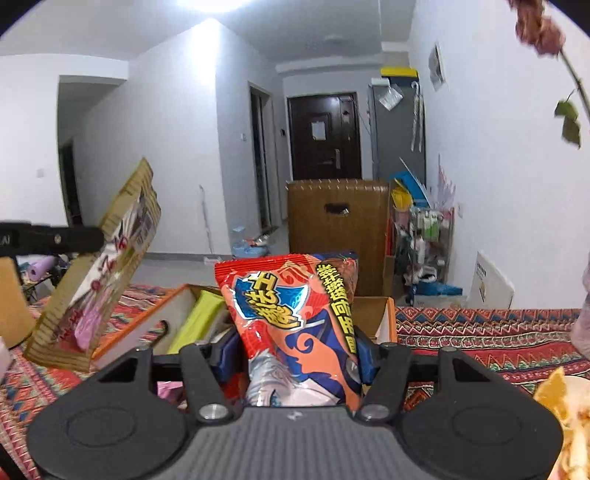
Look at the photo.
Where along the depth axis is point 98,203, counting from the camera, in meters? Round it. From where the picture was taken, point 98,203 is about 3.16 meters away.
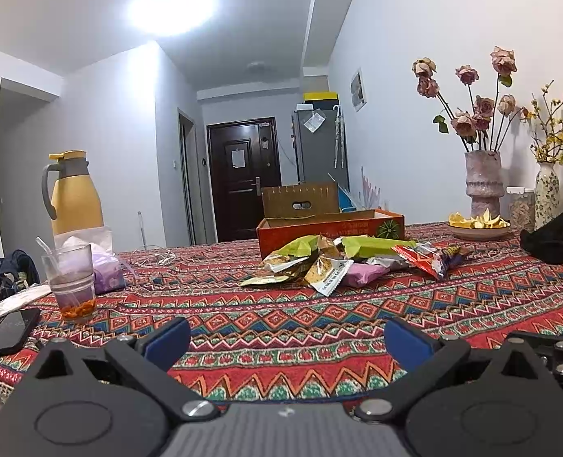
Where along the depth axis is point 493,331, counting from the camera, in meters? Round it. From where the picture was taken, point 493,331 is about 0.23 meters away.
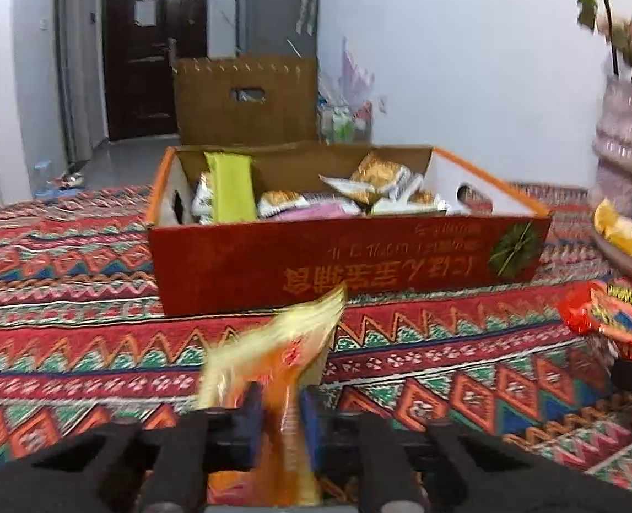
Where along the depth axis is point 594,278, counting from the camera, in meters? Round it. From where the picture was taken, point 594,278 is about 0.37 meters away.
